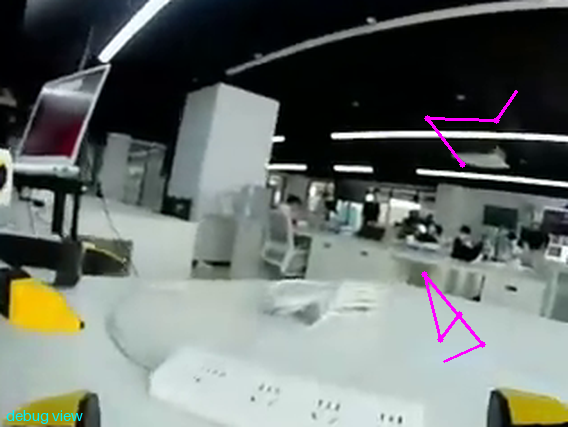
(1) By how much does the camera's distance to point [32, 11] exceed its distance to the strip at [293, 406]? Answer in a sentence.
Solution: It's 0.57 m farther away.
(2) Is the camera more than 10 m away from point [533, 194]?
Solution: No
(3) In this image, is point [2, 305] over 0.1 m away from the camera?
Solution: Yes
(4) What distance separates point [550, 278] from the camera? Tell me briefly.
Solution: Close to 1.20 m.
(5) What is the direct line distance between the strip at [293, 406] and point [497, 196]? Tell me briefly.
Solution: 5.14 m
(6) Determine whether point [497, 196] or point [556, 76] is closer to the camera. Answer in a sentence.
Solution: It looks like point [556, 76] is nearer.
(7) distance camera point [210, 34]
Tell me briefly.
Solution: 3.83 m or so.
